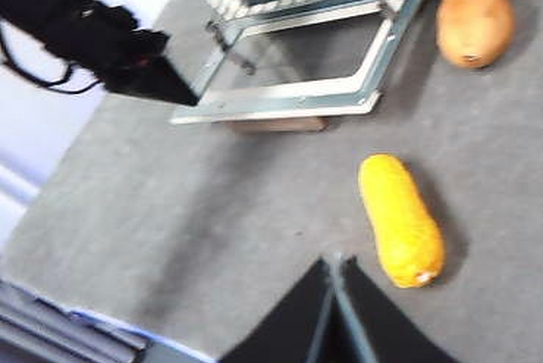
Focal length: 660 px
Q: Would you mind estimating how wide the yellow corn cob @ [408, 238] is? No need to be exact.
A: ~4 centimetres
